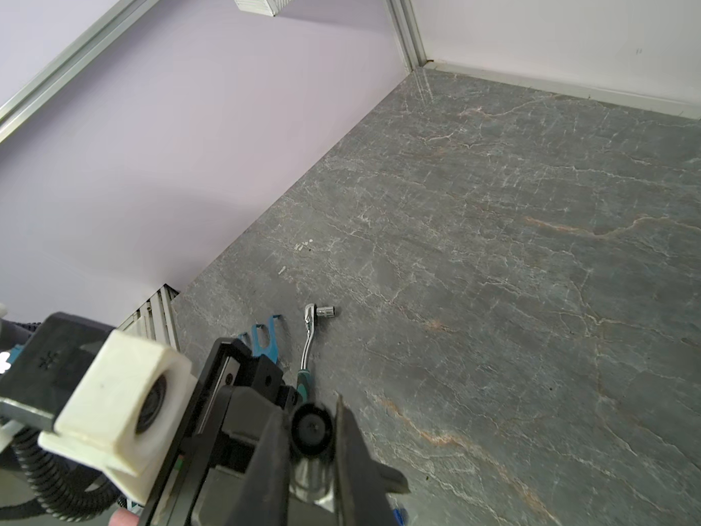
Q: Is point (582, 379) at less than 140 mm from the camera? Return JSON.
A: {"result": false}
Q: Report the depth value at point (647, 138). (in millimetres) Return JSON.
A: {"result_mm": 435}
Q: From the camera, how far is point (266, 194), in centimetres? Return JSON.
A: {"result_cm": 71.6}
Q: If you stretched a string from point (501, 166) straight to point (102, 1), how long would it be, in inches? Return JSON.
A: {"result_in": 24.0}
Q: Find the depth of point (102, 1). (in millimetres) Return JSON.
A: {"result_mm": 423}
